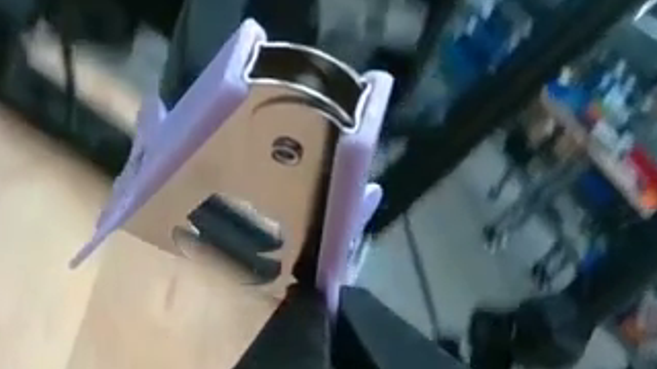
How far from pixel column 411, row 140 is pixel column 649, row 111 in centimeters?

Around 473.7 cm.

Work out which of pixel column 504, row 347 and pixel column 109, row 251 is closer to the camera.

Pixel column 109, row 251 is nearer.

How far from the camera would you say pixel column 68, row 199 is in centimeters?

I'd estimate 52.3 cm.

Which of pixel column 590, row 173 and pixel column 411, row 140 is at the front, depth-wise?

Pretty sure it's pixel column 411, row 140.

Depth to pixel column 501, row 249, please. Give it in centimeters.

About 503.6 cm.

